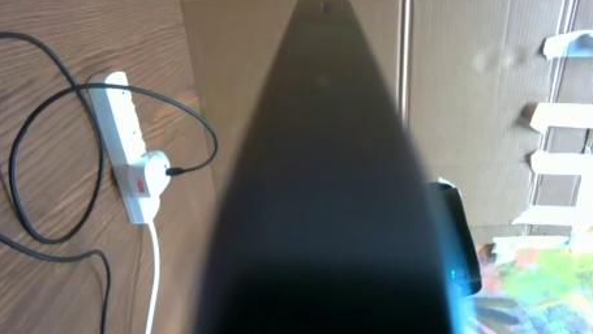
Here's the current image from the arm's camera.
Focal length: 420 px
Checking: how far is the spot at (7, 247) from my camera right now? Report lengths in cm. Use a full sentence.
The spot at (7, 247) lies at roughly 35.7 cm from the camera.

whether the spot at (438, 146) is farther from the viewer than the spot at (26, 25)
True or false?
True

closest to cam between the spot at (144, 180) and the spot at (163, 71)? Use a full sentence.
Of the spot at (144, 180) and the spot at (163, 71), the lower depth value goes to the spot at (144, 180).

